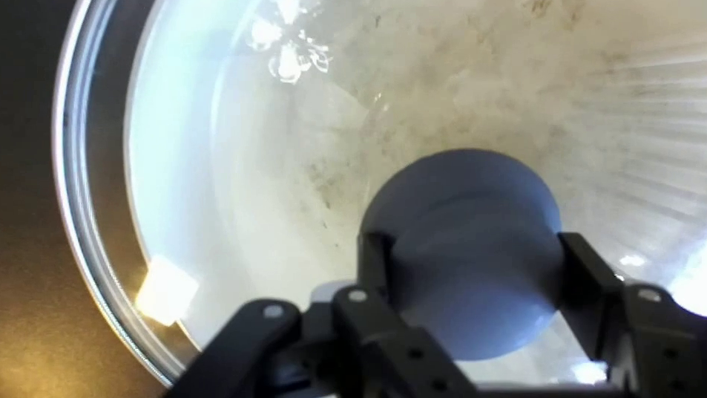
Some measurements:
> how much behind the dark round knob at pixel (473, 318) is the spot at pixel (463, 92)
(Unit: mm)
approx. 104 mm
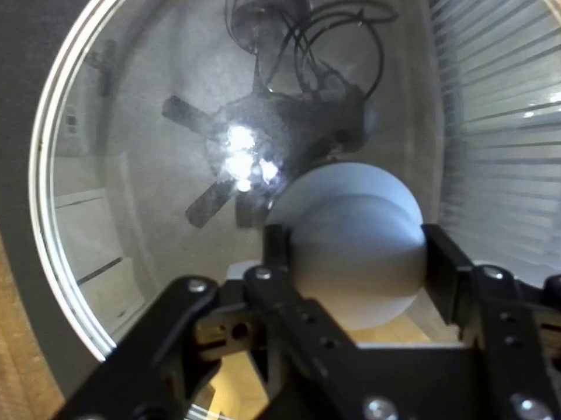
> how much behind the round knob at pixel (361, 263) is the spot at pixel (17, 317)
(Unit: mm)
approx. 1026 mm
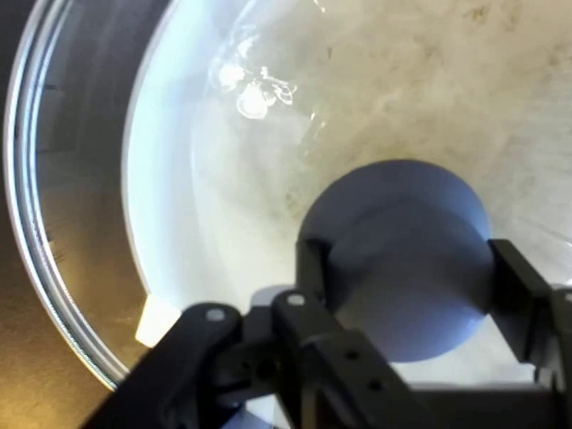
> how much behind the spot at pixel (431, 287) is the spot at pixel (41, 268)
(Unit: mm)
approx. 52 mm
